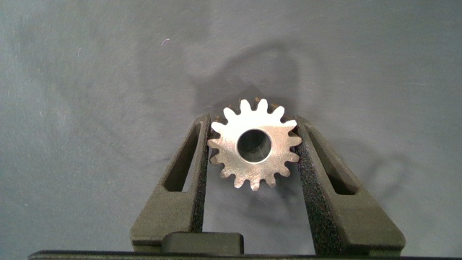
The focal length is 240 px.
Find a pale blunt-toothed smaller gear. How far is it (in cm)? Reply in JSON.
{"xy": [246, 162], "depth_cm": 10.9}
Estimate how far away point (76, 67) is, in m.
0.136
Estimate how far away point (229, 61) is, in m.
0.135
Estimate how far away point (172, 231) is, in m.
0.065
